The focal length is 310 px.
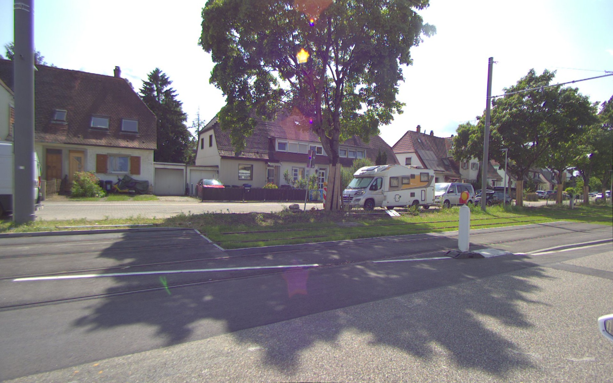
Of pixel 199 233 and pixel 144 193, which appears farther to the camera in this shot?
pixel 144 193

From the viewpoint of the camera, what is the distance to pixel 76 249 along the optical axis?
6941 millimetres

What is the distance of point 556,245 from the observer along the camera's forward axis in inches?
358

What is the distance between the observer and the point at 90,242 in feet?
25.0

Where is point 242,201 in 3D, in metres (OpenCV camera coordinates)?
(-4.64, 0.49, 21.83)

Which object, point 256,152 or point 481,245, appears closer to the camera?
point 481,245

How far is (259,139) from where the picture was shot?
30.8 meters

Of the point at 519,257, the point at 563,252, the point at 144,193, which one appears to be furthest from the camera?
the point at 144,193

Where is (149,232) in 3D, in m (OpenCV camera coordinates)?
(-4.60, 1.06, 9.07)

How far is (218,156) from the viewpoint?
2732 cm

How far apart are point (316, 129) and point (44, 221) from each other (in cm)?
1089

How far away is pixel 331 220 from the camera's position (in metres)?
13.3

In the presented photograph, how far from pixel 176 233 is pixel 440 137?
51.3 metres

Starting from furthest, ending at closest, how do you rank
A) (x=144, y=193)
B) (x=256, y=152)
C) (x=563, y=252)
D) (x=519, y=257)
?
1. (x=256, y=152)
2. (x=144, y=193)
3. (x=563, y=252)
4. (x=519, y=257)

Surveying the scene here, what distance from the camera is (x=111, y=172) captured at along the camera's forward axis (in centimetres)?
2347

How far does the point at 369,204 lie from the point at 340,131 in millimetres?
4388

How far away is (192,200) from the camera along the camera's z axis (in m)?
20.3

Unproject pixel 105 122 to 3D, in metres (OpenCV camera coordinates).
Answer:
(-15.58, -5.26, 24.10)

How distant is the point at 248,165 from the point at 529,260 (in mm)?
28955

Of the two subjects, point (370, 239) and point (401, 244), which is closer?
point (401, 244)

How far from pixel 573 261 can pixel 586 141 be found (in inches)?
1732

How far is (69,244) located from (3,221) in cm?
485

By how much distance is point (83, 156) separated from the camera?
2268 cm
